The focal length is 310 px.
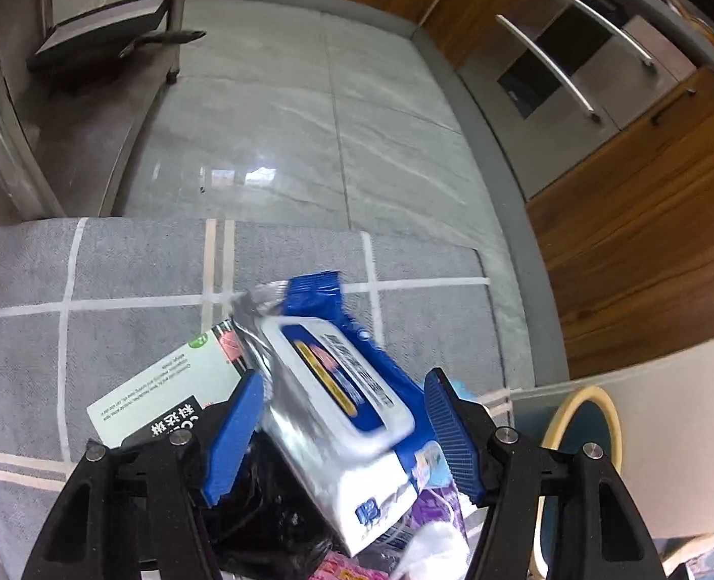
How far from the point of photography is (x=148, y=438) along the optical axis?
0.454ft

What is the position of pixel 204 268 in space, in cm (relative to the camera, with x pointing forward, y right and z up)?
(20.6, -11.0, 1.6)

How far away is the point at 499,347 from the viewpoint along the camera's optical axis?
0.288m

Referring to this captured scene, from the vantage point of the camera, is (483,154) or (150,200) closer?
(150,200)

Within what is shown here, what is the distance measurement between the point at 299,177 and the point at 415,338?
42.6 cm

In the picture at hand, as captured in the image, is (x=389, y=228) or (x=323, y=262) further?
(x=389, y=228)

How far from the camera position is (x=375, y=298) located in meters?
0.253

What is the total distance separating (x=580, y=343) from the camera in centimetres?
51.8

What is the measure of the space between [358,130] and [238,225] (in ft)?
1.849

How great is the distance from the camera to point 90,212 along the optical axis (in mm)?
275

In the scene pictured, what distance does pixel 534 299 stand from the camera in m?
0.646

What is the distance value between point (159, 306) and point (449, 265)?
25.6 centimetres

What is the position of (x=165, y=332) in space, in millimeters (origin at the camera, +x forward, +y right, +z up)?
(180, -129, -28)

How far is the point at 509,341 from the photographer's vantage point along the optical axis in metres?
0.626

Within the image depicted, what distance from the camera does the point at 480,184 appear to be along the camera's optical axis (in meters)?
0.796

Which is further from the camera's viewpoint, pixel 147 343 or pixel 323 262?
pixel 323 262

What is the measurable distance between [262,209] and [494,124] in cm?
69.6

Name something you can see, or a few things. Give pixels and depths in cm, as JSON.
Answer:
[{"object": "printed card box", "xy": [167, 399], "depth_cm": 15.2}]
